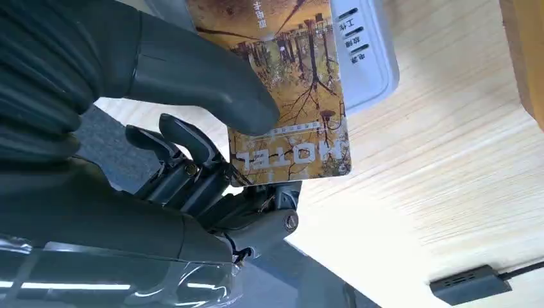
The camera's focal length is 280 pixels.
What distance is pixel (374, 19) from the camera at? 9.5 centimetres
